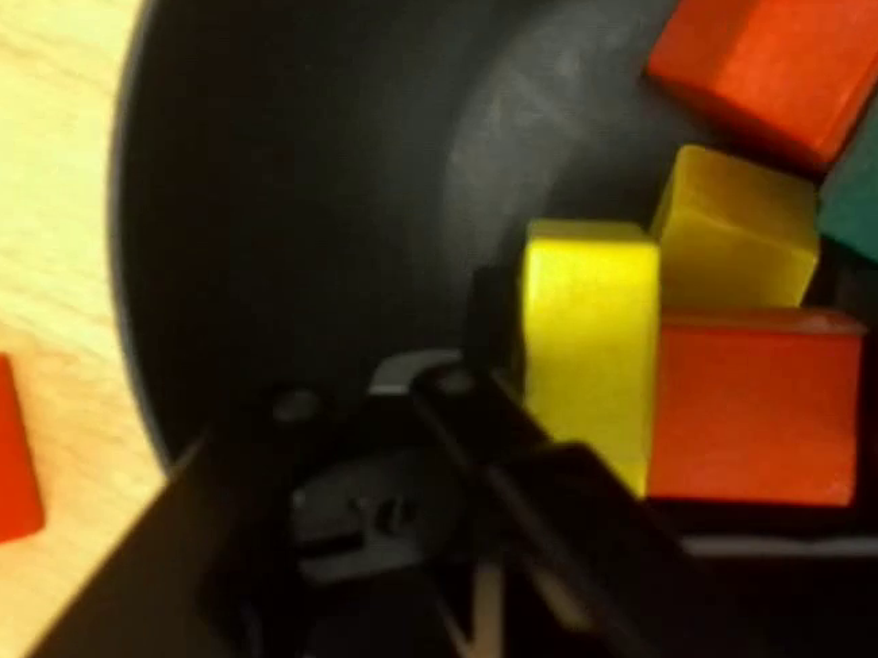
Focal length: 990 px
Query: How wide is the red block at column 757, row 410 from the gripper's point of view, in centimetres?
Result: 3.1
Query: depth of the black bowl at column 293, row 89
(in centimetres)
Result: 16.4
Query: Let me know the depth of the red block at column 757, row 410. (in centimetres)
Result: 14.8
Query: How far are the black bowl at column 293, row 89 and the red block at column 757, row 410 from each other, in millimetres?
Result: 90
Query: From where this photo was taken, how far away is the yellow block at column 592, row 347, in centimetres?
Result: 14.0
